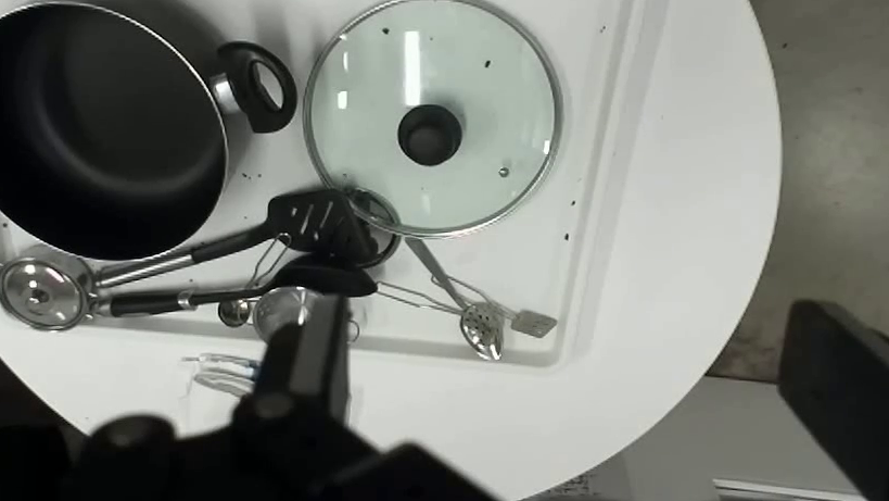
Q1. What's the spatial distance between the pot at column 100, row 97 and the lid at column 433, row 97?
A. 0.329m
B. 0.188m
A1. A. 0.329m

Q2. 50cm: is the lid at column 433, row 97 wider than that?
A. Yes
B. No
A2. B. No

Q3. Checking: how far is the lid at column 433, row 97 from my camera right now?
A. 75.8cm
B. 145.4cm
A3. A. 75.8cm

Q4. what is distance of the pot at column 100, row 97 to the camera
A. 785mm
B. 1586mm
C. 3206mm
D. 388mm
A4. A. 785mm

